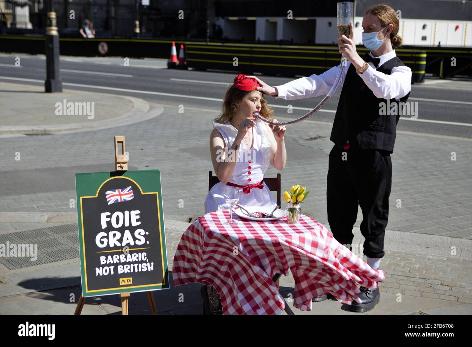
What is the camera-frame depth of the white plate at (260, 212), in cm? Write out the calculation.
Edge pixels: (235, 213), (285, 213)
Physical size across the view ~ 37.3 cm
Size in pixels = 285 - 235 = 50 px
Focal length ~ 550 px
Depth = focal length * physical size / size in pixels = 550 * 37.3 / 50 = 410.3 cm
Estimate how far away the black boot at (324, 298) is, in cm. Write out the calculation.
Edge pixels: (312, 301), (336, 298)
Physical size across the view ~ 20.1 cm
Size in pixels = sqrt((336 - 312)**2 + (301 - 298)**2) = 24 px
Depth = focal length * physical size / size in pixels = 550 * 20.1 / 24 = 460.6 cm
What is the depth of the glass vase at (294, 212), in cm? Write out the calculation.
Edge pixels: (293, 203), (293, 223)
Physical size across the view ~ 13.8 cm
Size in pixels = 223 - 203 = 20 px
Depth = focal length * physical size / size in pixels = 550 * 13.8 / 20 = 379.5 cm
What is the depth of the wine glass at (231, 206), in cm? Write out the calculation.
Edge pixels: (232, 187), (232, 222)
Physical size across the view ~ 27.8 cm
Size in pixels = 222 - 187 = 35 px
Depth = focal length * physical size / size in pixels = 550 * 27.8 / 35 = 436.9 cm
